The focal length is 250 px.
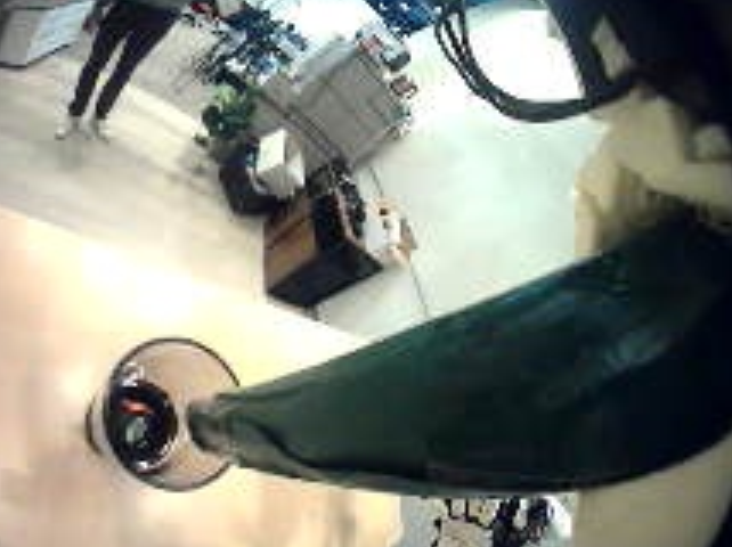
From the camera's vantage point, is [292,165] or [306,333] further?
[292,165]

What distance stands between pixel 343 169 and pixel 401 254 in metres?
0.794

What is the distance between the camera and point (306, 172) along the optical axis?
87.09 inches

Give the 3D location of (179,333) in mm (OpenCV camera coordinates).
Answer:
(-327, 97, 366)

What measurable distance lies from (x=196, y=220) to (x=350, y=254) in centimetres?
101.2

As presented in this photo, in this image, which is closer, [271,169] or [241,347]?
[241,347]

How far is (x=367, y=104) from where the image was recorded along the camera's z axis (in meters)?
1.860

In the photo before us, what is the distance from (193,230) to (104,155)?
76.0 cm

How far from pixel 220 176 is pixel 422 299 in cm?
174.2

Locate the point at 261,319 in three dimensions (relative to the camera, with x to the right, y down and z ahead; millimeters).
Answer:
(-244, 105, 560)

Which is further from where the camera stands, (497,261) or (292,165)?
(292,165)

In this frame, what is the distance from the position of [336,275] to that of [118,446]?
1535mm

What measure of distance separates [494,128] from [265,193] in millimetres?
1696

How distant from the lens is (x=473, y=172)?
5.451ft

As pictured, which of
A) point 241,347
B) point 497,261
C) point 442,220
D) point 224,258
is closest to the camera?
point 241,347

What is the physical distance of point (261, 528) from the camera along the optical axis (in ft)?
0.954

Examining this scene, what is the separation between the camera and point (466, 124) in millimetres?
1846

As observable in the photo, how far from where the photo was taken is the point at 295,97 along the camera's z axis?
167.1cm

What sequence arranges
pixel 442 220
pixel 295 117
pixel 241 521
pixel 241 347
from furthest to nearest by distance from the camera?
pixel 295 117 → pixel 442 220 → pixel 241 347 → pixel 241 521

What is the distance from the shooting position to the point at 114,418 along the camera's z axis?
6.88 inches

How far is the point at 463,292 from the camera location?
1.403 m

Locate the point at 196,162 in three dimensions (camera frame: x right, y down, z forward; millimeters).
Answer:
(-1231, -918, 1640)

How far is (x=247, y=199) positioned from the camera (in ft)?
5.399
